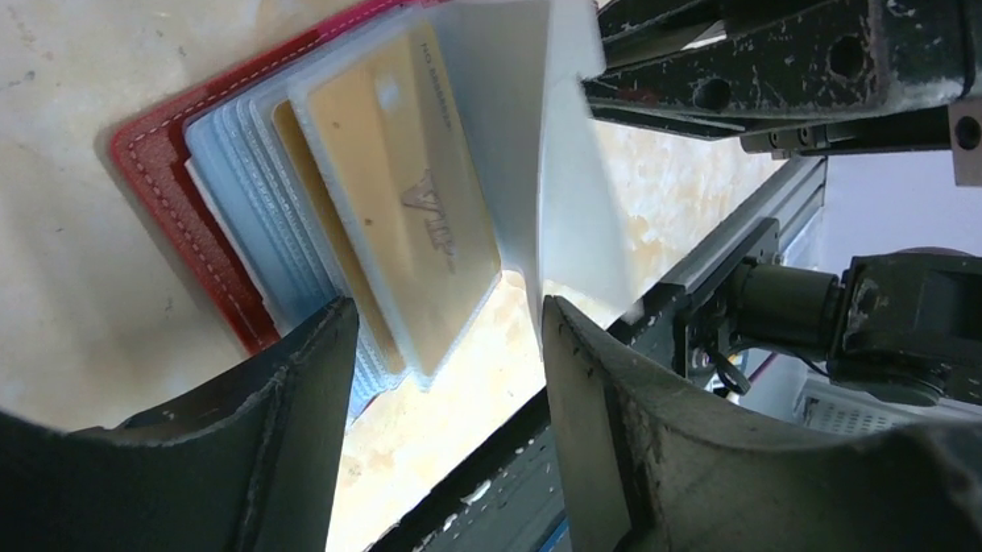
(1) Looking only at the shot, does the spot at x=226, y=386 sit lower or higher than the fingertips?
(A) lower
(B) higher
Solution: (A)
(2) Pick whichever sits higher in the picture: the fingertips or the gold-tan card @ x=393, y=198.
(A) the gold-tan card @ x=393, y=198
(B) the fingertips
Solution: (A)
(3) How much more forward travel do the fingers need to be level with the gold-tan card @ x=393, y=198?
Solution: 20 mm.
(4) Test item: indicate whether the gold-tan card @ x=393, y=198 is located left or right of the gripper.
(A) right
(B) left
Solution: (B)
